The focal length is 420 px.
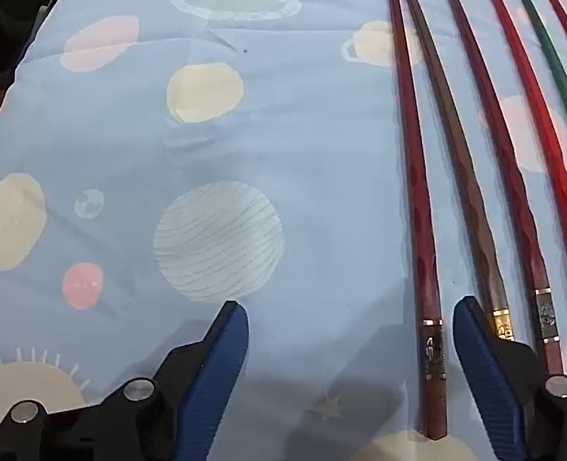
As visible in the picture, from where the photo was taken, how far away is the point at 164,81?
18.5 centimetres

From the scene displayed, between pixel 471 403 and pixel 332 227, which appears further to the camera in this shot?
pixel 332 227

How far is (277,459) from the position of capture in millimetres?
123

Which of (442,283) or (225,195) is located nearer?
(442,283)

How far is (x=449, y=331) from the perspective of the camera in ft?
0.44

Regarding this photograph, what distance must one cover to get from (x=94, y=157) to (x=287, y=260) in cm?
9.9

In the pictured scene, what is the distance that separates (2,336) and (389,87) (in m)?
0.20

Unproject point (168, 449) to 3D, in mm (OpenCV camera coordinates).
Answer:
(-23, 41, 69)

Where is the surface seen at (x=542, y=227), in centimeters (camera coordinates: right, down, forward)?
(10.0, 0.0, 14.2)

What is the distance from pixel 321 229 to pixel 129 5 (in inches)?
7.11

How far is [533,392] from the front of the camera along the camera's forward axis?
0.232 feet

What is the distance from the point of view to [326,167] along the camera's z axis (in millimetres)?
161

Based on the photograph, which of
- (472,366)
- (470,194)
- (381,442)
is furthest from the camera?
(470,194)

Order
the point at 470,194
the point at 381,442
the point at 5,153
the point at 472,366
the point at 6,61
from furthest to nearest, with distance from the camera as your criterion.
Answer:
the point at 6,61 → the point at 5,153 → the point at 470,194 → the point at 381,442 → the point at 472,366

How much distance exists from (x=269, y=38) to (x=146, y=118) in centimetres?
7.0

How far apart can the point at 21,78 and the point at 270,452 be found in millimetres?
230

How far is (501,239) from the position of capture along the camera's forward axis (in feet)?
0.47

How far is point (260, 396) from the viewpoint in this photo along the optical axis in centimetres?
13.2

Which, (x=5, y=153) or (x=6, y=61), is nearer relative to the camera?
(x=5, y=153)

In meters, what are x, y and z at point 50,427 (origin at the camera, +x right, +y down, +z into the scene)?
(-0.051, 0.042, 0.073)

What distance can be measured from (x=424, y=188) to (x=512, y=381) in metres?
0.09

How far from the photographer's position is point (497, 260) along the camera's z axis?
140mm

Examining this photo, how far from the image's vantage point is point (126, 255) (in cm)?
15.5
